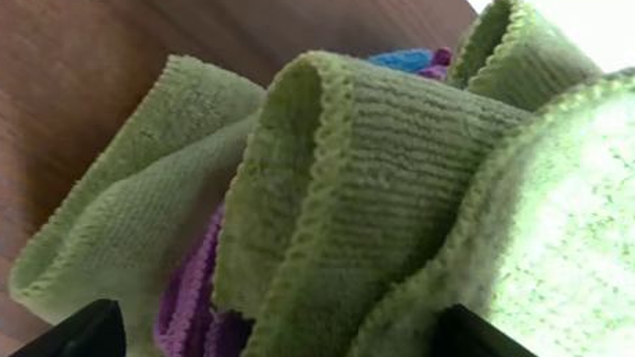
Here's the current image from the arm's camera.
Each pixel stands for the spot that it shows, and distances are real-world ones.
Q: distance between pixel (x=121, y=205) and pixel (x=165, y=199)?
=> 1.3cm
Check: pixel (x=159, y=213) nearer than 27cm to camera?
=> yes
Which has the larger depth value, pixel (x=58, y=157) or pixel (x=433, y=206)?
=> pixel (x=58, y=157)
